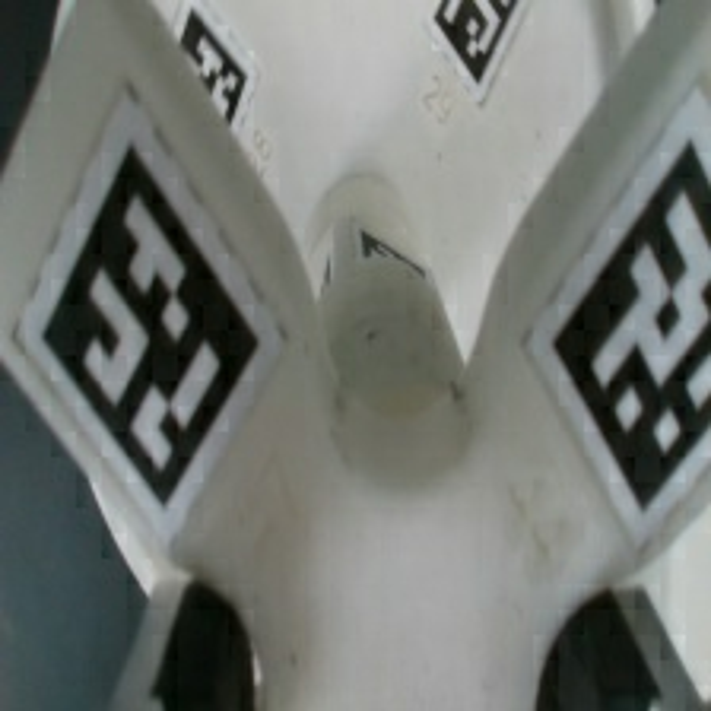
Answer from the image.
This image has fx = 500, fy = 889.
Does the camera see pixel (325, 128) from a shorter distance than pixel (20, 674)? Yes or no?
Yes
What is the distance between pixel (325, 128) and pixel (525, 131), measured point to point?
2.6 in
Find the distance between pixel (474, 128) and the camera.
6.5 in
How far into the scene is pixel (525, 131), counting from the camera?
6.6 in
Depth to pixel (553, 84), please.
6.4 in
